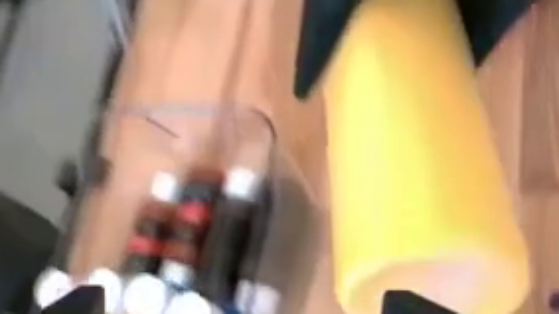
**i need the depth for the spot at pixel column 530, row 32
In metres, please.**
approx. 0.463 m

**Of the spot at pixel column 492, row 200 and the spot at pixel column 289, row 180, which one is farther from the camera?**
the spot at pixel column 289, row 180

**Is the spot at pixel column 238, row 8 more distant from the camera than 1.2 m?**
no

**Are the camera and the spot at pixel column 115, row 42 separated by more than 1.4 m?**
no

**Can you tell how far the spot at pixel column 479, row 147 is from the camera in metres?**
approx. 0.187 m

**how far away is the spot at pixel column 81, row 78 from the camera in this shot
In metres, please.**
approx. 2.026 m

